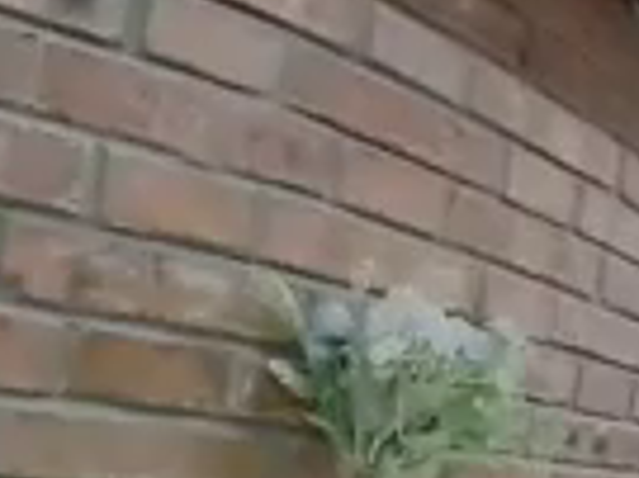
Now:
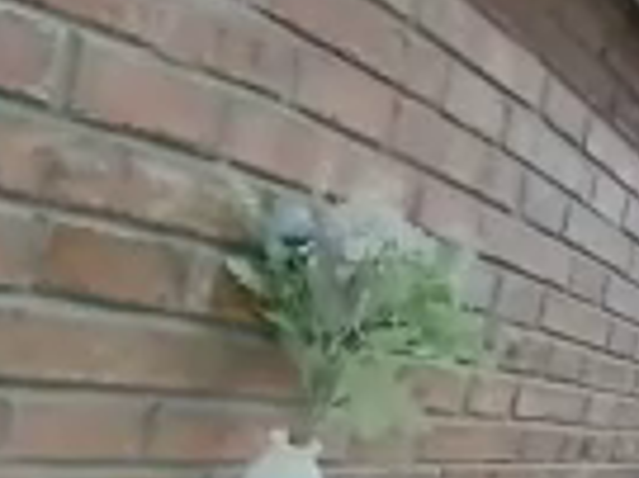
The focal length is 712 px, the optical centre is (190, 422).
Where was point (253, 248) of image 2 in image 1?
[294, 349]
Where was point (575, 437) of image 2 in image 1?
out of view
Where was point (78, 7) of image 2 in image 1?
[103, 119]
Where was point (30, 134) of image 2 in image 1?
[60, 244]
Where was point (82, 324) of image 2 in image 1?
[117, 427]
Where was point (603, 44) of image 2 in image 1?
out of view
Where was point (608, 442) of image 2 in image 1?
out of view
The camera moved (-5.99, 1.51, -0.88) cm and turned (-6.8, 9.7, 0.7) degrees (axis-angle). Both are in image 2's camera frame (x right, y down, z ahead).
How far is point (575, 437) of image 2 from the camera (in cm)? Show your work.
Match in image 1: out of view, so can't triangulate
Estimated depth ≈ 102.3 cm
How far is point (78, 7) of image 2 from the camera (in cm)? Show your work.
Match in image 1: (103, 119)
Lens distortion: too large to triangulate
Estimated depth ≈ 41.1 cm
